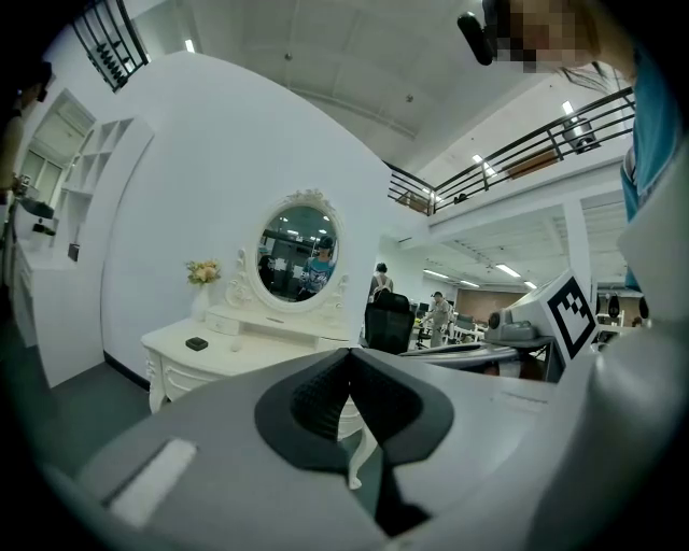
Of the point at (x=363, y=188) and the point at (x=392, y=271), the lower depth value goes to the point at (x=363, y=188).
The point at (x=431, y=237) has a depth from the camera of 3.0m.
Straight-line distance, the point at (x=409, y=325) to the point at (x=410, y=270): 2.8m.
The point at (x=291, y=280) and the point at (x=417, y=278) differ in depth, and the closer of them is the point at (x=291, y=280).
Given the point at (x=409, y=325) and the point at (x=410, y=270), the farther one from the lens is the point at (x=410, y=270).
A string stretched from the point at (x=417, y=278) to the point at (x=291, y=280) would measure 3.8m.
